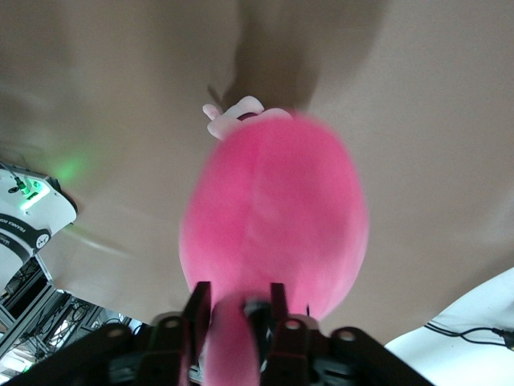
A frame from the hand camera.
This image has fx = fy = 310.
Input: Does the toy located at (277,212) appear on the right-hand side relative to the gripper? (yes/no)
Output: Yes
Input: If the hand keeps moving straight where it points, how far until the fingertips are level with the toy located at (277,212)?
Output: 2.3 cm
